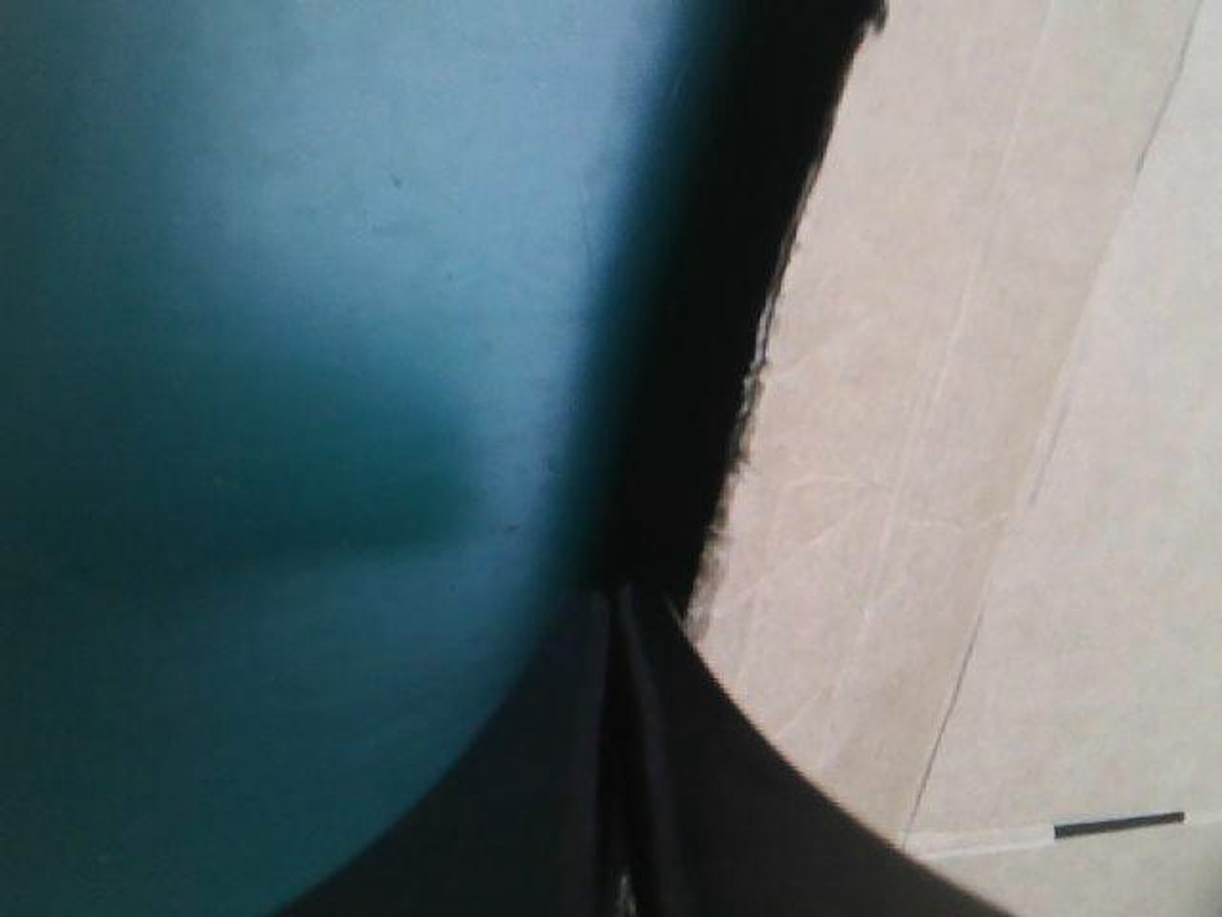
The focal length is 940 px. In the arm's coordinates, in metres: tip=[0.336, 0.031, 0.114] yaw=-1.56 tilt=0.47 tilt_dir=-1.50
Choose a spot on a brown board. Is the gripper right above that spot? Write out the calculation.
Brown board: pixel (993, 440)
Spot straight below the gripper: (506, 541)
Offset right in the picture ≈ 0.106 m
Offset up in the picture ≈ -0.002 m
Picture right, in the arm's axes = (cos(yaw), sin(yaw)) = (cos(-1.56), sin(-1.56)) = (0.011, -1.000)
Picture up, in the arm's axes = (-sin(yaw), cos(yaw)) = (1.000, 0.011)
Move = offset right · picture right + offset up · picture up = 0.106 · (0.011, -1.000) + (-0.002) · (1.000, 0.011) = (-0.001, -0.106) m
Goal = tip + move = (0.336, 0.031) + (-0.001, -0.106) = (0.335, -0.075) m
Length of the move = √((-0.001)² + (-0.106)²) = 0.106 m
Lined up (within 0.02 m)? 0.106 ≥ 0.02, so no
